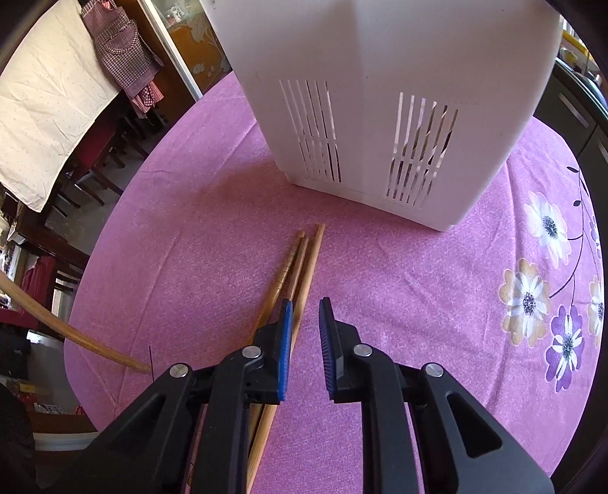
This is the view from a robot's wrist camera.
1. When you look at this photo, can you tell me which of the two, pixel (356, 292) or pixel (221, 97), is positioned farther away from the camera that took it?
pixel (221, 97)
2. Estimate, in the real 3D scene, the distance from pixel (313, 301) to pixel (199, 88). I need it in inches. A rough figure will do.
51
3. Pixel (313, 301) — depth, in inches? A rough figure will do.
6
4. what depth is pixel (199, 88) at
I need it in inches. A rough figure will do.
36
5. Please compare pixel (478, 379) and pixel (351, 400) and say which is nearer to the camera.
pixel (351, 400)
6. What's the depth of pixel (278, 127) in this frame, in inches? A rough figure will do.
5
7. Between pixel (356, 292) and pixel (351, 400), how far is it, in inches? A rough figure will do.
3
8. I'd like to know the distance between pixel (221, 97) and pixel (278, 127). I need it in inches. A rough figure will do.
10
